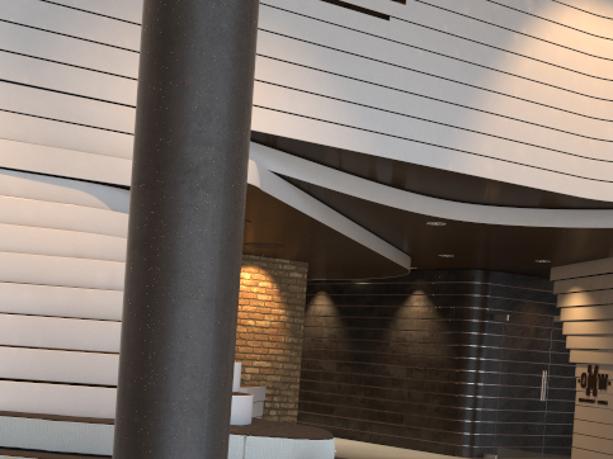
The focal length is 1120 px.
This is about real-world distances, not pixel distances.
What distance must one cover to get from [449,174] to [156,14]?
6207mm

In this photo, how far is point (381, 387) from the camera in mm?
17431

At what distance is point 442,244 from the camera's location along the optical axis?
13338 mm

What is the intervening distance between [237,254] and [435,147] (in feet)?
19.2

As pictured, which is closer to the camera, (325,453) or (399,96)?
(325,453)

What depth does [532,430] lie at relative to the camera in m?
15.6

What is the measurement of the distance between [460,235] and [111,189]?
5.81 metres

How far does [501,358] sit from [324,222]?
6676 mm

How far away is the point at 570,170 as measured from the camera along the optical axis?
10314 mm

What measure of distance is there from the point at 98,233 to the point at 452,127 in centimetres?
352

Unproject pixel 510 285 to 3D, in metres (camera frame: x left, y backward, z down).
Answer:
(-2.87, -16.28, 0.82)

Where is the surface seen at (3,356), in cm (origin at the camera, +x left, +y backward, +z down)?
(164, -593, 68)

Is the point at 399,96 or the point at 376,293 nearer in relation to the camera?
the point at 399,96

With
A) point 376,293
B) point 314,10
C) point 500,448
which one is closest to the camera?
point 314,10

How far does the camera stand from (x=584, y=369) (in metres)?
14.5

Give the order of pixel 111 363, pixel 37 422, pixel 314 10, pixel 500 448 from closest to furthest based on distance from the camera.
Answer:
pixel 37 422 < pixel 111 363 < pixel 314 10 < pixel 500 448

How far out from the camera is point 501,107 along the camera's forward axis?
32.0 feet

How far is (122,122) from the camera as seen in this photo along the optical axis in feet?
24.3

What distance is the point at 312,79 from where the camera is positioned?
27.8 feet

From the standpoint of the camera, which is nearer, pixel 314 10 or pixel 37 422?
pixel 37 422

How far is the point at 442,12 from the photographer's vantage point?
368 inches

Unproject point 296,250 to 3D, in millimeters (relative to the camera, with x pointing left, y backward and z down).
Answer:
(121, -13231, 249)

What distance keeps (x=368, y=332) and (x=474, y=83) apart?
28.5 feet
